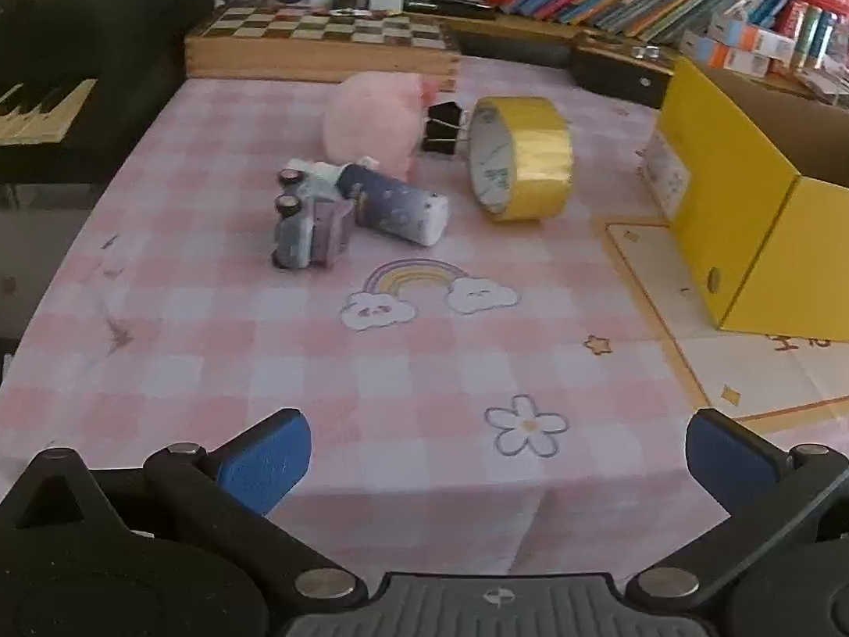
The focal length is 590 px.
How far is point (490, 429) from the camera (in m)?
0.267
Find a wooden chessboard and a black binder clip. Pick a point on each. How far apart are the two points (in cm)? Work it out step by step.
Wooden chessboard: at (322, 41), depth ≈ 52.8 cm
Black binder clip: at (444, 131), depth ≈ 46.1 cm
Offset across the image ≈ 17.3 cm
Depth offset = 52.8 - 46.1 = 6.7 cm
Total distance = √(offset across the image² + depth offset²) = √(17.3² + 6.7²) = 18.6 cm
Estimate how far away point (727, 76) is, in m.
0.462
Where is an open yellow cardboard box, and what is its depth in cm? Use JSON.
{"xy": [822, 225], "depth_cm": 30.8}
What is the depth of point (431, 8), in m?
0.694
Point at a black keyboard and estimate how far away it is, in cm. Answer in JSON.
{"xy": [10, 92], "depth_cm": 41.0}
